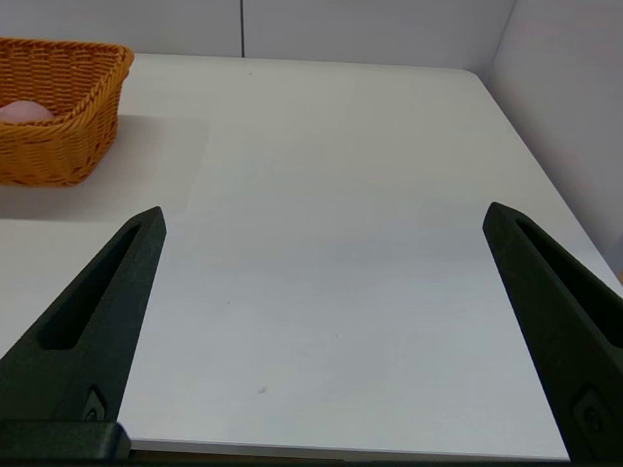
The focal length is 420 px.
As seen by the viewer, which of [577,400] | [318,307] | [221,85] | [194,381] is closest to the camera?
[577,400]

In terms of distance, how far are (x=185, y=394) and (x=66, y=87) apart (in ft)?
1.32

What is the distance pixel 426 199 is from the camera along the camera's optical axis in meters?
0.41

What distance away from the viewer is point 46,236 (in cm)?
34.3

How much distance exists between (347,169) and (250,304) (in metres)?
0.20

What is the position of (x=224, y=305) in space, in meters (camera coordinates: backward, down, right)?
(-0.300, 0.052, -0.064)

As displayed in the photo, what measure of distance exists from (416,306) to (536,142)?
0.33 meters

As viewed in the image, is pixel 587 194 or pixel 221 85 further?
pixel 221 85

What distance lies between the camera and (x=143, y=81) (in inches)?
23.34

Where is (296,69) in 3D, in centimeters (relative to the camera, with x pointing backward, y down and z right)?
(-65.0, -25.4, -2.4)

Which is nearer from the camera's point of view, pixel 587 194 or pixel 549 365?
pixel 549 365

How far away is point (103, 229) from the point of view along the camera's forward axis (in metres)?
0.35

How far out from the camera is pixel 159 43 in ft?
2.16

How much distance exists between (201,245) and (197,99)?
29.0 centimetres

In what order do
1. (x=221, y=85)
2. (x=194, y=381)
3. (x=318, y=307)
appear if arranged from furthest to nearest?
(x=221, y=85)
(x=318, y=307)
(x=194, y=381)

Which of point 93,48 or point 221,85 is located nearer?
point 93,48

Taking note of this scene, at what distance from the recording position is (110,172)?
419 mm

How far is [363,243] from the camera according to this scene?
35.8 cm

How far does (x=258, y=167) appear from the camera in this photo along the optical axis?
43.9 cm

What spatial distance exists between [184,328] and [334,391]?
0.358 feet

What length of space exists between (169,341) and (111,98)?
262 millimetres

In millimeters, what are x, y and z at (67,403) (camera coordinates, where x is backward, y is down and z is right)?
(-65, 28, -40)

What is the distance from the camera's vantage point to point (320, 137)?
49.2 centimetres
